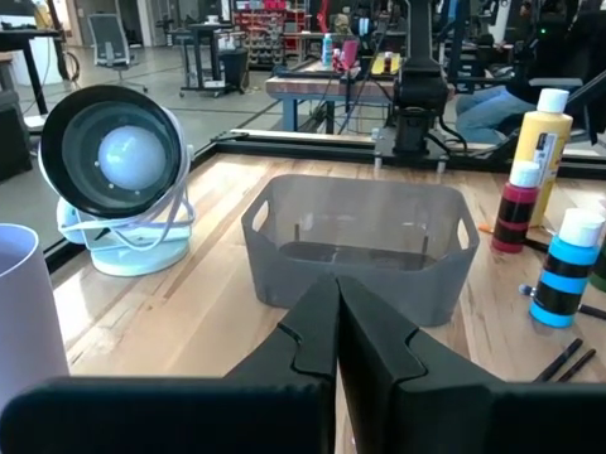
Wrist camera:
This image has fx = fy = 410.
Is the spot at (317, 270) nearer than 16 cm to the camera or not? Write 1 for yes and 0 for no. 0
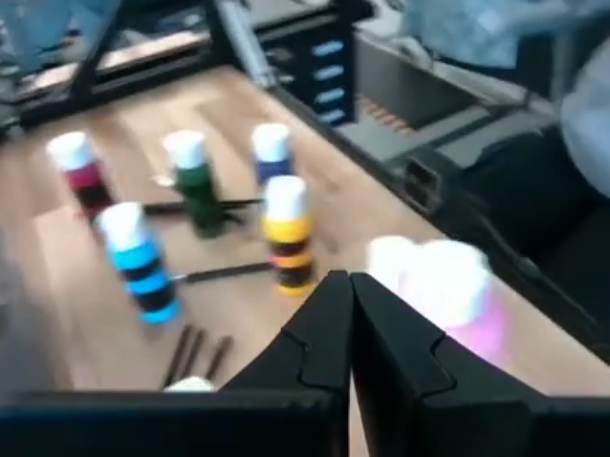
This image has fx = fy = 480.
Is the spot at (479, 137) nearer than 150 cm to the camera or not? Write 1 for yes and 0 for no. 0
